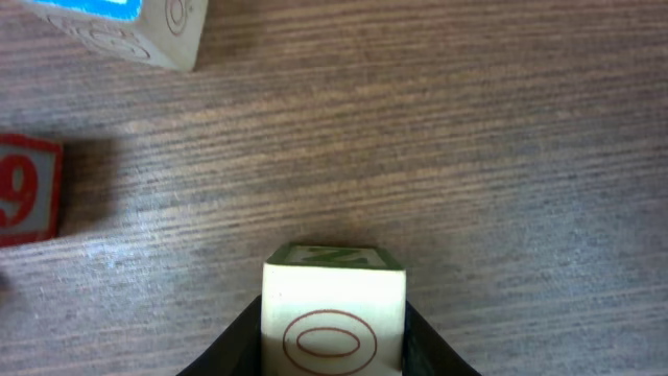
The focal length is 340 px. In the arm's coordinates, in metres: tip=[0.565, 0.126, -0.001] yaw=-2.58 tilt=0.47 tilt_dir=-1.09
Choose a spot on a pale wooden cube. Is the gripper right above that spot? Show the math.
Pale wooden cube: pixel (332, 287)
Spot straight below the gripper: (330, 311)
Offset right in the picture ≈ -0.001 m
Offset up in the picture ≈ 0.012 m
Picture right, in the arm's axes = (cos(yaw), sin(yaw)) = (cos(-2.58), sin(-2.58)) = (-0.846, -0.533)
Picture up, in the arm's axes = (-sin(yaw), cos(yaw)) = (0.533, -0.846)
Move = offset right · picture right + offset up · picture up = -0.001 · (-0.846, -0.533) + 0.012 · (0.533, -0.846) = (0.007, -0.010) m
Goal = tip + move = (0.565, 0.126) + (0.007, -0.010) = (0.572, 0.116) m
Distance to move = √(0.007² + (-0.010)²) = 0.012 m
Lined up (within 0.02 m)? 0.012 < 0.02, so yes
